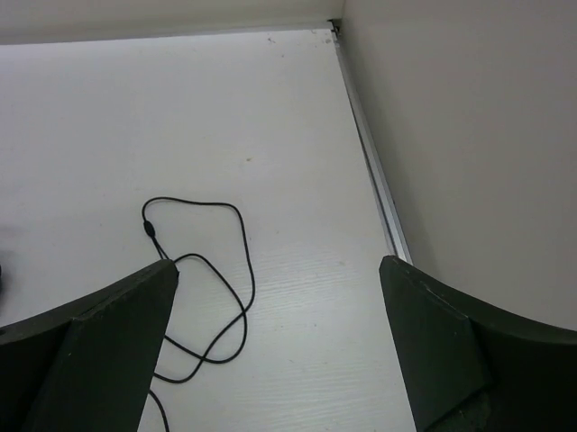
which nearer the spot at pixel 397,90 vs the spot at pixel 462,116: The spot at pixel 462,116.
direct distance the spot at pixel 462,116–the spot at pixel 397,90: 15.0 cm.
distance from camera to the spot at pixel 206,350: 40.4 cm.
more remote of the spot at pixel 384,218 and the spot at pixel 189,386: The spot at pixel 384,218.
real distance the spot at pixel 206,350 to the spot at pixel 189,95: 37.8 cm.
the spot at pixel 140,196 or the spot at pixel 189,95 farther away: The spot at pixel 189,95.
